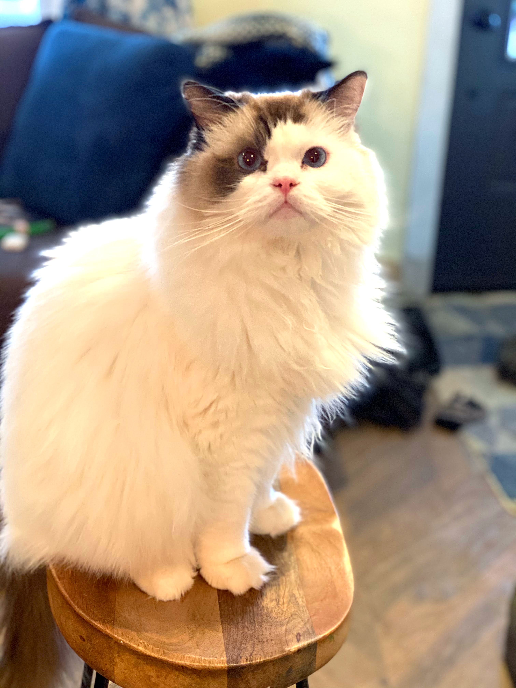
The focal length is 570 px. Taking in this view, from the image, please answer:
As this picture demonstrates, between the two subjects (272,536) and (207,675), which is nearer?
(207,675)

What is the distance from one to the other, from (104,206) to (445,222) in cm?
194

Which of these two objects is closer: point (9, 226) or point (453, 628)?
point (453, 628)

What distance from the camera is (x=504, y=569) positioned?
1620 millimetres

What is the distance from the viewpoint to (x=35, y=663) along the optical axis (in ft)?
2.59

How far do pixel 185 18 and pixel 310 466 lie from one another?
2381mm

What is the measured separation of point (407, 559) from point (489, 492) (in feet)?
1.43

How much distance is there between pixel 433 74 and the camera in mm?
2656

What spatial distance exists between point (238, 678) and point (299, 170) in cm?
61

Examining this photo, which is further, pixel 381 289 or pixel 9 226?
pixel 9 226

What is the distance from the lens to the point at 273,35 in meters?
1.85

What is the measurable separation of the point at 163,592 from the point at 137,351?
0.33m

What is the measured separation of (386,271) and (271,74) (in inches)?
52.2

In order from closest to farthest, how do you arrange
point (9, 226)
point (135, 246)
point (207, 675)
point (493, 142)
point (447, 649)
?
point (207, 675) → point (135, 246) → point (447, 649) → point (9, 226) → point (493, 142)

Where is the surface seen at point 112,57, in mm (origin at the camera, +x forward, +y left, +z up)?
(1794, 460, 906)

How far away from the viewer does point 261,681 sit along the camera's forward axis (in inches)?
27.5

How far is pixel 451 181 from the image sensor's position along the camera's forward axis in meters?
2.91

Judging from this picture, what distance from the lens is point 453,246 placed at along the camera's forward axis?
306cm

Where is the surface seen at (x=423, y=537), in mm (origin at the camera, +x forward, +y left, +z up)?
(1729, -505, -591)

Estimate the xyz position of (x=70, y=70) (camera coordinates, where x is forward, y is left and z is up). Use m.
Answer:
(1.89, 0.62, 0.91)

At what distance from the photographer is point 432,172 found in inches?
112

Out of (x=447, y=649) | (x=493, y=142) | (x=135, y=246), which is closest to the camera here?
(x=135, y=246)

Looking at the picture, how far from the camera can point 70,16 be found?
2359 millimetres
